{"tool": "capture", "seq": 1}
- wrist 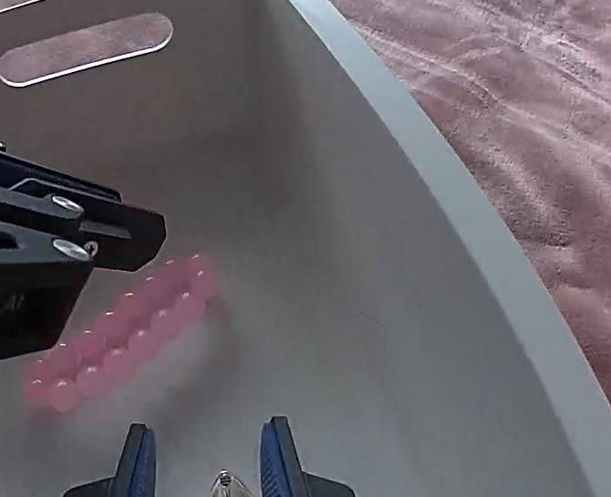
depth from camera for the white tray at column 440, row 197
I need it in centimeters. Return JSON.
{"value_cm": 13.7}
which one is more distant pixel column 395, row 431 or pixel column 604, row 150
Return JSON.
{"value": "pixel column 604, row 150"}
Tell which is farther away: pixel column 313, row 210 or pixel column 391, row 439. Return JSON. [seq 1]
{"value": "pixel column 313, row 210"}
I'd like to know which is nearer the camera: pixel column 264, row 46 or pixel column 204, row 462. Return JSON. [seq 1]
{"value": "pixel column 204, row 462"}
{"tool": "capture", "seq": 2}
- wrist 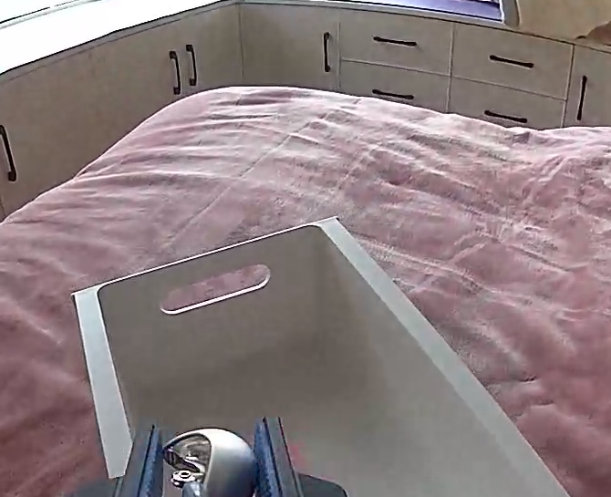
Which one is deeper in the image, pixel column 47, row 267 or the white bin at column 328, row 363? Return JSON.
{"value": "pixel column 47, row 267"}
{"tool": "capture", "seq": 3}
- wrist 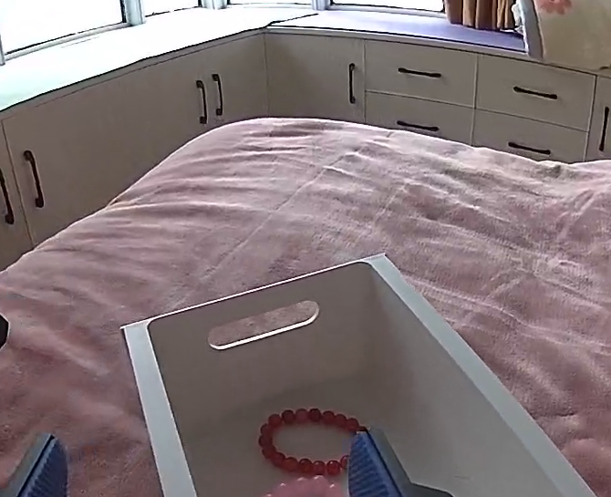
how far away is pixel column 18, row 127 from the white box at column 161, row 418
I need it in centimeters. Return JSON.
{"value_cm": 95.0}
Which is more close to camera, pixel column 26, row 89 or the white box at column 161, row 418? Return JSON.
{"value": "white box at column 161, row 418"}
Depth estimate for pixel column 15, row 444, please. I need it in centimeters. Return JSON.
{"value_cm": 35.4}
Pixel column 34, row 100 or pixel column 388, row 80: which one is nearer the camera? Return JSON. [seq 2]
{"value": "pixel column 34, row 100"}
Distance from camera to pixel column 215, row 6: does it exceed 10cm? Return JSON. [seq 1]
{"value": true}
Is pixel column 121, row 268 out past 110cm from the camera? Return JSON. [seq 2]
{"value": false}
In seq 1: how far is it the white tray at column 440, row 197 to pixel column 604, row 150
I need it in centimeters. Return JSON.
{"value_cm": 21.4}
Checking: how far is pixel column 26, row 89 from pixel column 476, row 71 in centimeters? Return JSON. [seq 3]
{"value_cm": 121.5}
